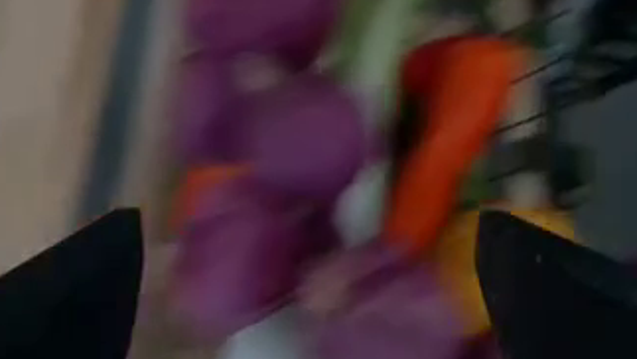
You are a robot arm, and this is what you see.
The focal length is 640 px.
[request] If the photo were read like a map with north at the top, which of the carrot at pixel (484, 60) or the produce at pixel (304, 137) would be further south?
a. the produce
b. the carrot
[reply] a
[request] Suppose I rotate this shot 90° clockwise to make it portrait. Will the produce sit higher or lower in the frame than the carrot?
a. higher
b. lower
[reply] a
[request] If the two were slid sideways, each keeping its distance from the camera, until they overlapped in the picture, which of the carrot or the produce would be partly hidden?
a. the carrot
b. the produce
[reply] a
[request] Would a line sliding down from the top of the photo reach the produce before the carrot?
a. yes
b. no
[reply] b
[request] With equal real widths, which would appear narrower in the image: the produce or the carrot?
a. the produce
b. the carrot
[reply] b
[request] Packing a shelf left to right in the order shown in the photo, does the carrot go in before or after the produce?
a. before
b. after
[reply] b
